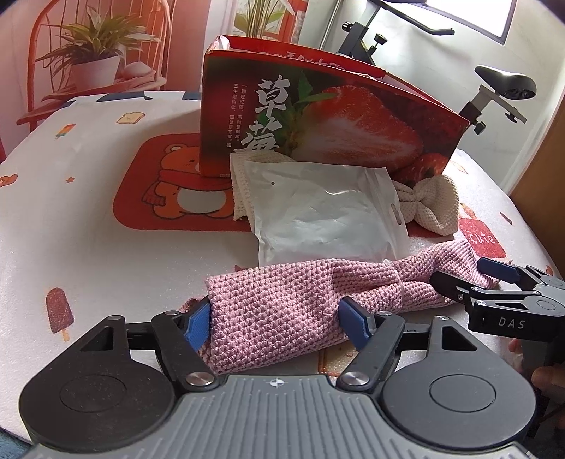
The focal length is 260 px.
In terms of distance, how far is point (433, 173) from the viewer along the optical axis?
27.1 centimetres

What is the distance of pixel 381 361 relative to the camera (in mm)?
66

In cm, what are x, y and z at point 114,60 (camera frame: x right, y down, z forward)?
(-40.2, -43.8, 44.5)

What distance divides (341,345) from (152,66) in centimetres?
74.5

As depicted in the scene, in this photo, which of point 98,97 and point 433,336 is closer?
point 433,336

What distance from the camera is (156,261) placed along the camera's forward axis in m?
0.168

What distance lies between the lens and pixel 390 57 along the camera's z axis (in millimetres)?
930

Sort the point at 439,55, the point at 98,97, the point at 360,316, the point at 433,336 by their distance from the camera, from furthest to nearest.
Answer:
the point at 439,55 → the point at 98,97 → the point at 360,316 → the point at 433,336

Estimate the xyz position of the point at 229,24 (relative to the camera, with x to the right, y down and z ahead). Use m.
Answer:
(-0.136, -0.610, 0.558)

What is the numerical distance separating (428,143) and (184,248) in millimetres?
261

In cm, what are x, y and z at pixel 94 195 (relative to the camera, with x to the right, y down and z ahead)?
(-16.6, -3.9, 19.6)

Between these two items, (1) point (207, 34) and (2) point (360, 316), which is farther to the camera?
(1) point (207, 34)

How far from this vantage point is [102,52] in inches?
15.99

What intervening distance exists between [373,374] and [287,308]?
0.264 ft

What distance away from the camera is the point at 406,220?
0.796 feet

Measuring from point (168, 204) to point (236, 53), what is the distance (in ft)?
0.437

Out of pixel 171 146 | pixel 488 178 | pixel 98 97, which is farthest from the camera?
pixel 488 178

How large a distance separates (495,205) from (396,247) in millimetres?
347

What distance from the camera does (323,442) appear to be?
40mm

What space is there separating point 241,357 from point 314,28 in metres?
1.410

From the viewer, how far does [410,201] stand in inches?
9.57

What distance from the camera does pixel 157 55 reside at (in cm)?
51.6

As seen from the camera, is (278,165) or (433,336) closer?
(433,336)
